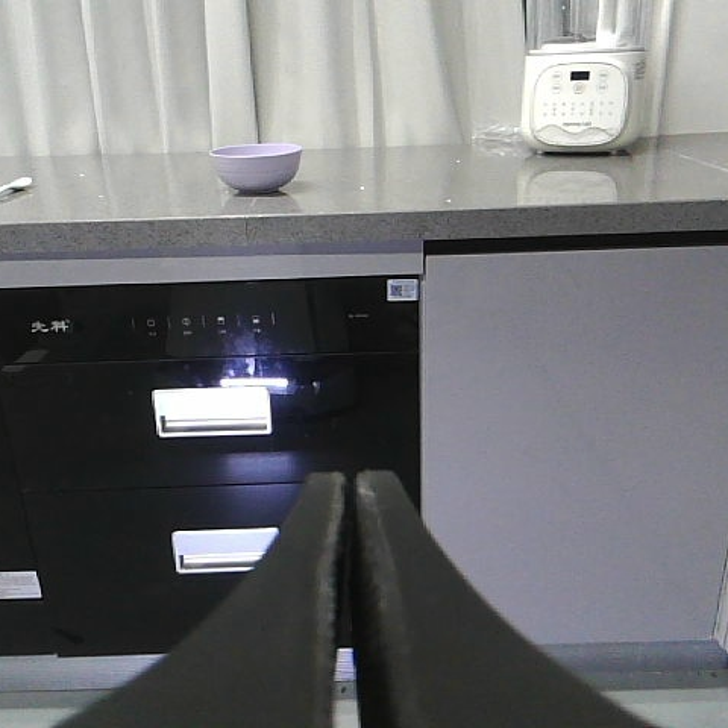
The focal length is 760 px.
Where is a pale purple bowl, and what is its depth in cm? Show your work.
Location: (251, 167)
Edges: (214, 167), (298, 167)
Apparent size = 298 - 214 = 84 px
Real size ≈ 11.6 cm
Depth = focal length · real size / apparent size = 760 · 11.6 / 84 = 105.0 cm
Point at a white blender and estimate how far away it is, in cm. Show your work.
Location: (584, 44)
Edges: (524, 72), (643, 77)
Apparent size = √((643 - 524)² + (77 - 72)²) = 119 px
Real size ≈ 18.8 cm
Depth = focal length · real size / apparent size = 760 · 18.8 / 119 = 120.1 cm
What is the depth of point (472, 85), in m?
1.526
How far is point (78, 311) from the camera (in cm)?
101.4
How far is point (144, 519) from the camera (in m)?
1.141
